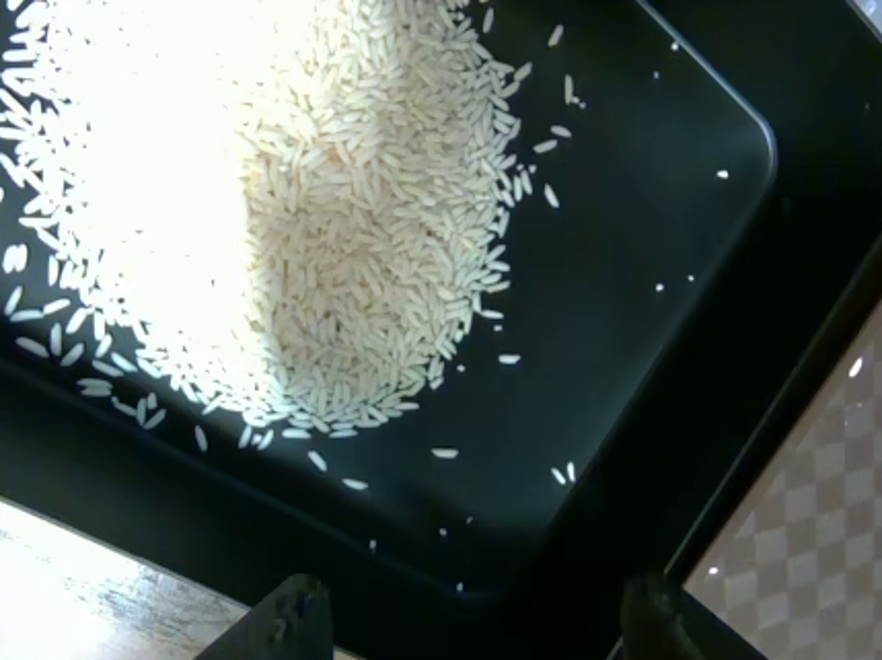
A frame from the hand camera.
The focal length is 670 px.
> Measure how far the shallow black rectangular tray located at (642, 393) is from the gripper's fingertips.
121mm
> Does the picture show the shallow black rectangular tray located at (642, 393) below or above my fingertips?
above
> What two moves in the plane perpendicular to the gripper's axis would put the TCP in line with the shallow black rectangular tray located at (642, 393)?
52mm right; 22mm down
